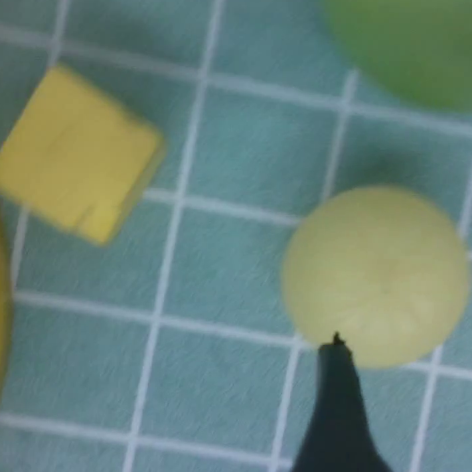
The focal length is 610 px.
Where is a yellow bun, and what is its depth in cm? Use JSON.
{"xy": [376, 264], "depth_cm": 16.9}
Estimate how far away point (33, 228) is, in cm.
20.6
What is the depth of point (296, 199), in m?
0.207
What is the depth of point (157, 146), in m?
0.172
